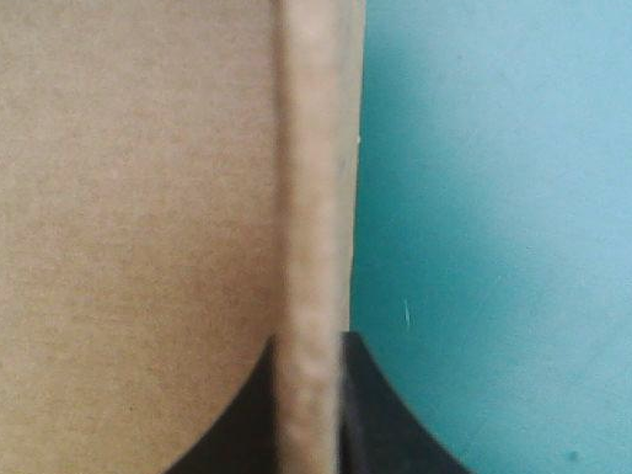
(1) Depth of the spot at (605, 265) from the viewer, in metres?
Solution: It's roughly 0.213 meters from the lens.
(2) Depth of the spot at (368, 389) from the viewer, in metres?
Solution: Its depth is about 0.096 meters.
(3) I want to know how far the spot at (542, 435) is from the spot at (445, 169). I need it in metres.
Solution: Around 0.101 meters.
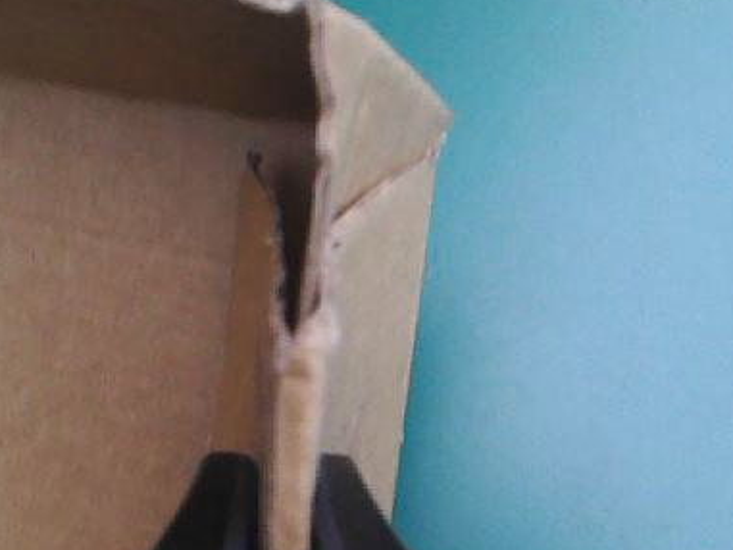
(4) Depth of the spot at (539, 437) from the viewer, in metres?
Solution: It's roughly 0.236 meters from the lens.
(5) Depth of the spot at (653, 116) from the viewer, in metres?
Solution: Its depth is about 0.251 meters.
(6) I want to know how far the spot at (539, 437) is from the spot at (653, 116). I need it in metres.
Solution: Around 0.086 meters.
